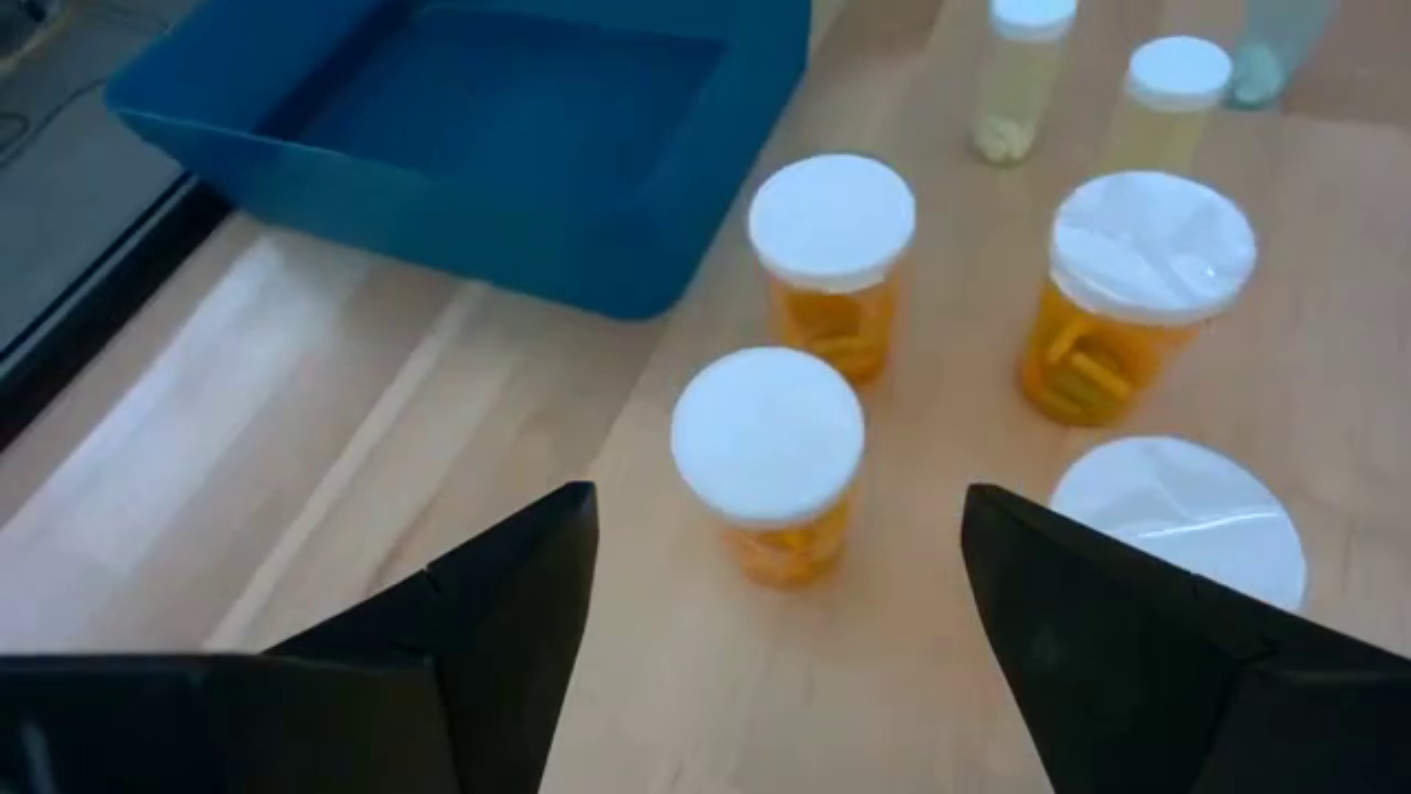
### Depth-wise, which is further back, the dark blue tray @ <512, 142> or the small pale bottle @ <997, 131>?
dark blue tray

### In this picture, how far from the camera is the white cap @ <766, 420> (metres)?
0.167

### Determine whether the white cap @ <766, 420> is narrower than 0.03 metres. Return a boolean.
False

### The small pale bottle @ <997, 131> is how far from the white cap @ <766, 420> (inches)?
7.4

